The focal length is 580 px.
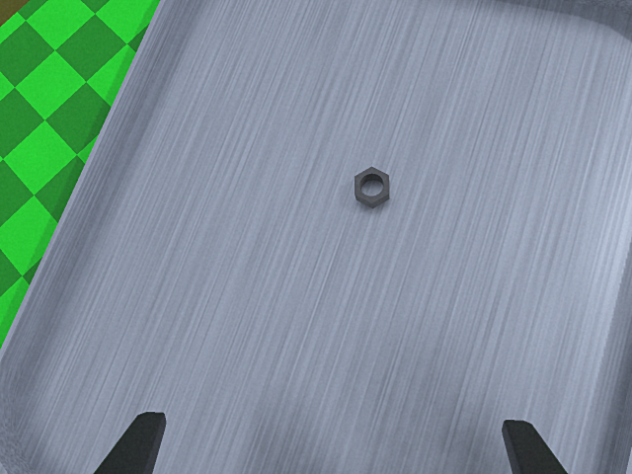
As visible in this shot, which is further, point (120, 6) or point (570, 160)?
point (120, 6)

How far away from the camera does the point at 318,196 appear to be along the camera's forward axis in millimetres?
228

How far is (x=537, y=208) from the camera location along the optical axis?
21.3 centimetres

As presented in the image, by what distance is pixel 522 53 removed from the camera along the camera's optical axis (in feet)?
0.755

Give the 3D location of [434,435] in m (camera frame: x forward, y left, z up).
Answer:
(0.198, -0.040, -0.068)

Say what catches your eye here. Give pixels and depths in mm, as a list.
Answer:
- nut (369, 176): 222 mm
- tray (323, 288): 218 mm

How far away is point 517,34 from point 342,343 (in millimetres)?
141

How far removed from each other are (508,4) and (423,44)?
0.038m

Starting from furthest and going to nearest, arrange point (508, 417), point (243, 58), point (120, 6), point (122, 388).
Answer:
point (120, 6)
point (243, 58)
point (122, 388)
point (508, 417)

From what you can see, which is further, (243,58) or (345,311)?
(243,58)

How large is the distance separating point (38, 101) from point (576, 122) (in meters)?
0.230

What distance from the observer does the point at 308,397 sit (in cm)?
20.8

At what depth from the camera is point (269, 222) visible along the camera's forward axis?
8.98 inches

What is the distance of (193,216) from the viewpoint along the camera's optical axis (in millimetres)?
234

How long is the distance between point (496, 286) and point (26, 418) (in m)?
0.184

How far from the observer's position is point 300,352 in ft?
0.698

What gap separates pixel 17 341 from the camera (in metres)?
0.220

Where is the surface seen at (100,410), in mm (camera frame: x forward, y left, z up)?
(219, 81, -65)
